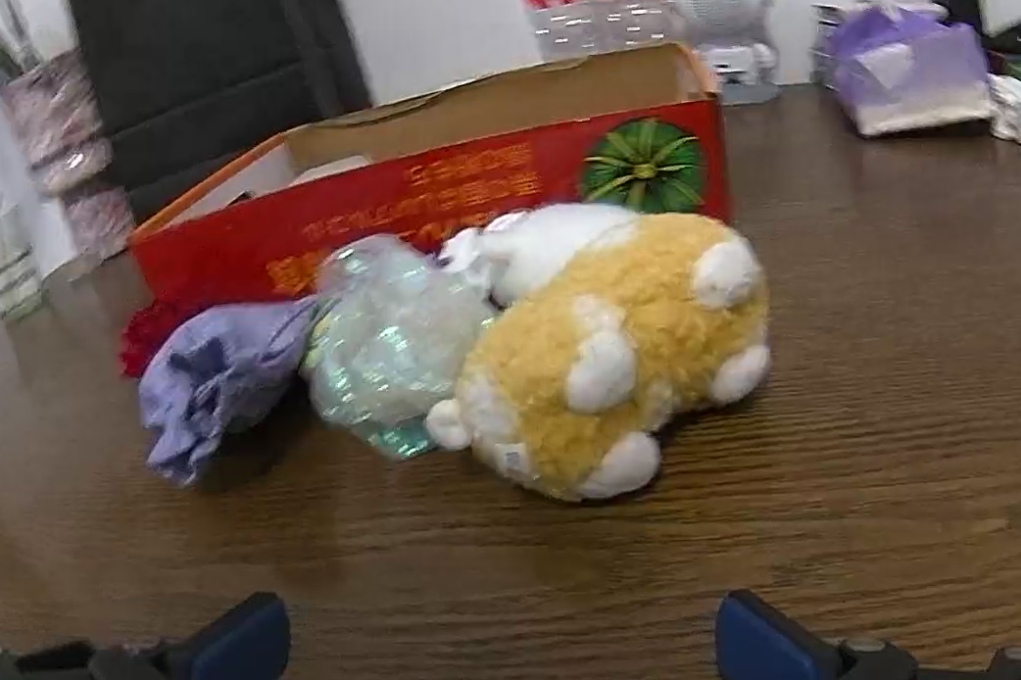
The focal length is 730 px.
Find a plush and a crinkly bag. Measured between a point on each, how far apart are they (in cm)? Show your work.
Plush: at (617, 372), depth: about 17.9 cm
Crinkly bag: at (397, 353), depth: about 21.9 cm
Difference across the image: about 6.1 cm
Depth difference = 21.9 - 17.9 = 4.0 cm
Total distance = sqrt(difference across the image^2 + depth difference^2) = sqrt(6.1^2 + 4.0^2) = 7.3 cm
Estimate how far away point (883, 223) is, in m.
0.31
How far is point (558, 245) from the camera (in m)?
0.24
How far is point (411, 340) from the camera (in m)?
0.22
